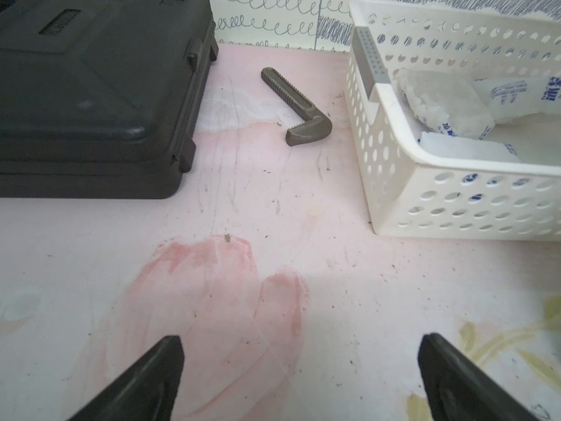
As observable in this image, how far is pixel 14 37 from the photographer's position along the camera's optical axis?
190mm

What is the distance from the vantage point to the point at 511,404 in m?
0.058

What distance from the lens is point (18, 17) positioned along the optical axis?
20.5cm

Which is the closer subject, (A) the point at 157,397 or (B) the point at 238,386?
(A) the point at 157,397

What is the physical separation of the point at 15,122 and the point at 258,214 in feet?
0.465

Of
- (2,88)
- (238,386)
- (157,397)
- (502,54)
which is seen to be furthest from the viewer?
(502,54)

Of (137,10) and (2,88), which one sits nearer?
(2,88)

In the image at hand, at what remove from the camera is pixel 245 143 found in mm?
234

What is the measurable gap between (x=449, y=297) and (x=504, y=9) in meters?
0.432

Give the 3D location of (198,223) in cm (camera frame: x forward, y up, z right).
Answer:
(18.7, -0.8, -5.8)

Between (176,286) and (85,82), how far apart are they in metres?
0.130

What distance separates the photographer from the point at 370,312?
155 millimetres

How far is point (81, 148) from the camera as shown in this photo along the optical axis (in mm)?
151

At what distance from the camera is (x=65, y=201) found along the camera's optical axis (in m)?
0.195

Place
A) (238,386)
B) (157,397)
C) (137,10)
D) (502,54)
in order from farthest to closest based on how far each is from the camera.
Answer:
(502,54)
(137,10)
(238,386)
(157,397)

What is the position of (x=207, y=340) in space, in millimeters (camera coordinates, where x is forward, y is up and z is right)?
(146, -68, -40)

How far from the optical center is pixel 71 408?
5.13 inches

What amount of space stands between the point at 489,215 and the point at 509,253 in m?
0.055

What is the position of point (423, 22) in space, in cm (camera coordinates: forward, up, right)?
(24.3, 18.0, 14.7)

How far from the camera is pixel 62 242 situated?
0.583 feet

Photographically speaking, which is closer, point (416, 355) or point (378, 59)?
point (416, 355)

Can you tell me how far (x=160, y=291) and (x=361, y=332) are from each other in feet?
0.408

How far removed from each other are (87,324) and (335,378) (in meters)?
0.140
